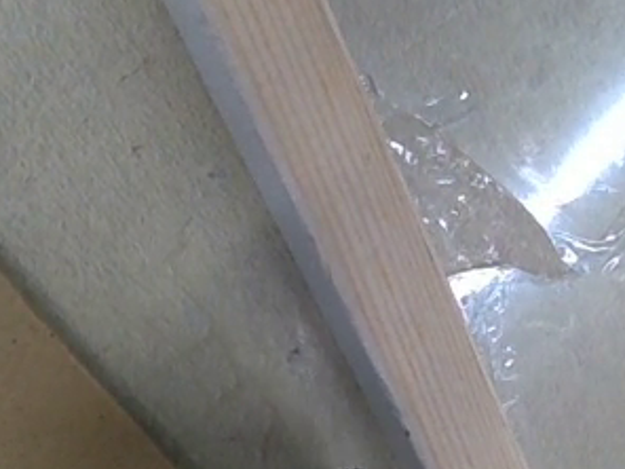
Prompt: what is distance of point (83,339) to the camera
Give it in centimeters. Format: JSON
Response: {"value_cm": 13.6}

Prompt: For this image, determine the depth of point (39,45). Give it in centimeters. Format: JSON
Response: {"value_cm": 12.8}

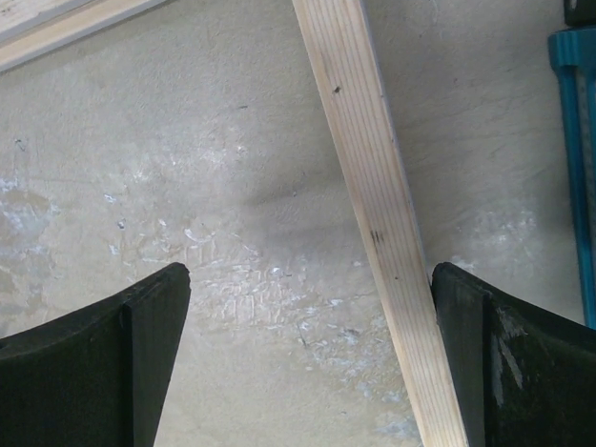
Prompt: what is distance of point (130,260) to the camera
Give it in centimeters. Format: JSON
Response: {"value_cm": 19.5}

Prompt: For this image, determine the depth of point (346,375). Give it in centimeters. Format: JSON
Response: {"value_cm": 19.7}

